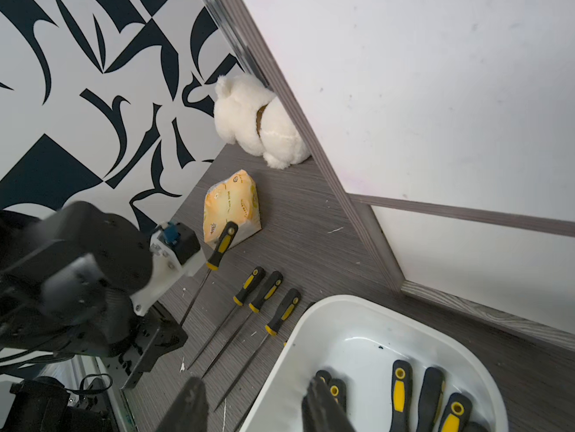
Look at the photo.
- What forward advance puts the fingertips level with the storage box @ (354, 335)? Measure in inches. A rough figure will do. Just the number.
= 6
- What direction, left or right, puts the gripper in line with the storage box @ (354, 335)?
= right
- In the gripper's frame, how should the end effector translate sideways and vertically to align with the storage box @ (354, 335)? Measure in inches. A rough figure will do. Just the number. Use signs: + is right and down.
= 4, 6
